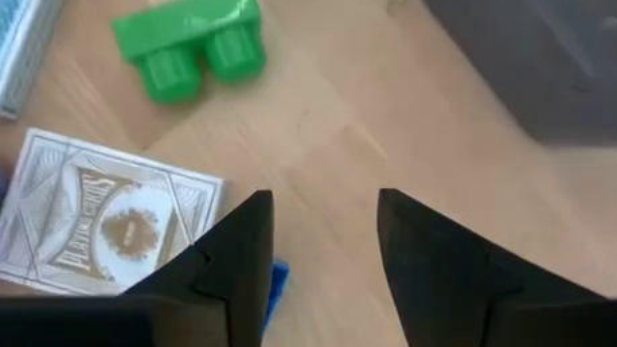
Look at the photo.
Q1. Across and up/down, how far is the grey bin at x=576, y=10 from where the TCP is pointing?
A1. right by 8.5 cm, up by 4.3 cm

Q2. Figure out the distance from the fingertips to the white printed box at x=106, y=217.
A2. approx. 11.4 cm

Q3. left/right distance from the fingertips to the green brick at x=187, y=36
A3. left by 5.1 cm

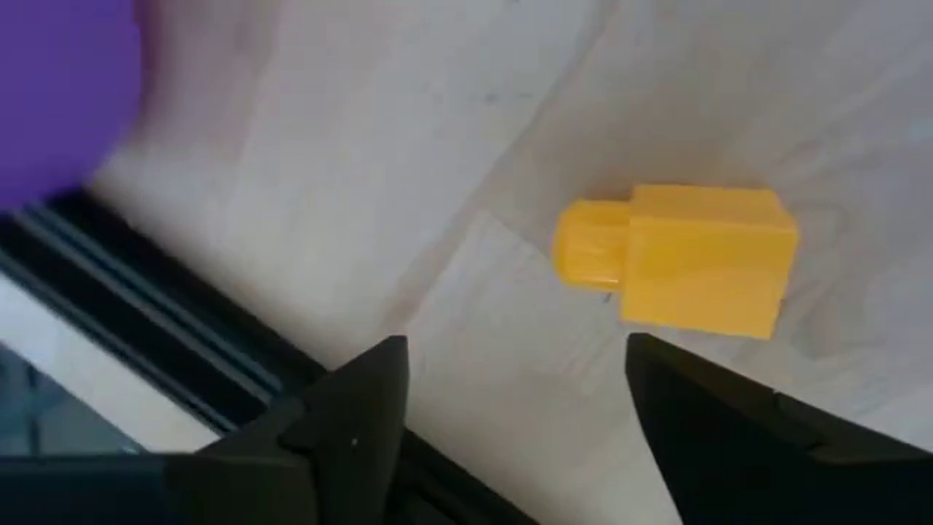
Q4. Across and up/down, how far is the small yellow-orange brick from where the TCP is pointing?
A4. right by 4.3 cm, up by 1.6 cm

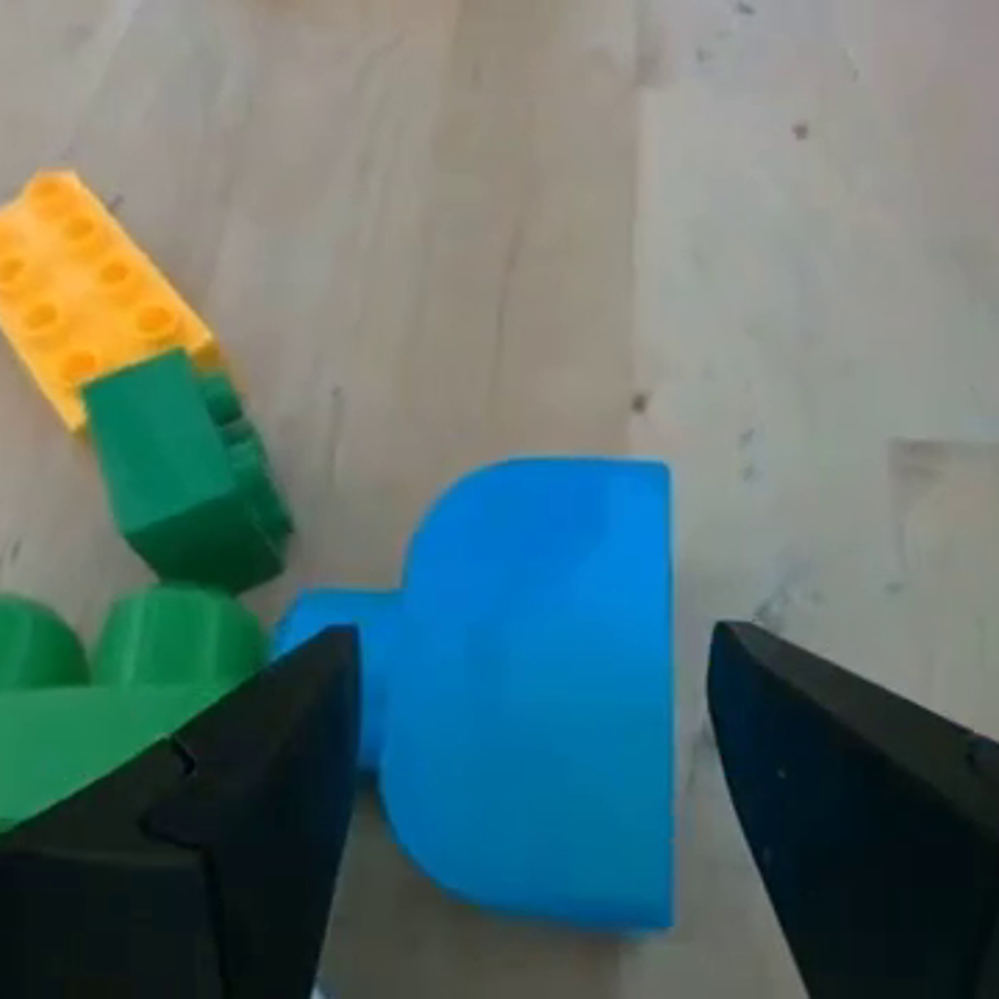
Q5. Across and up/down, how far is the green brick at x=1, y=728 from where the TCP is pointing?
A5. left by 7.1 cm, down by 1.6 cm

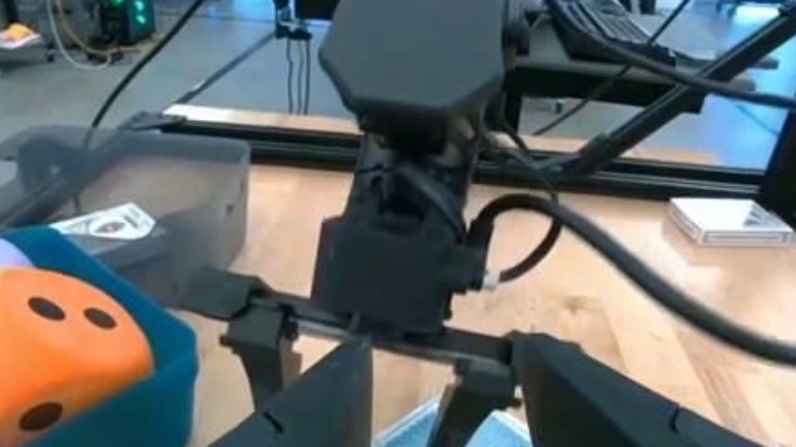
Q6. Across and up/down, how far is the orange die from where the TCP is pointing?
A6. left by 15.9 cm, down by 6.9 cm

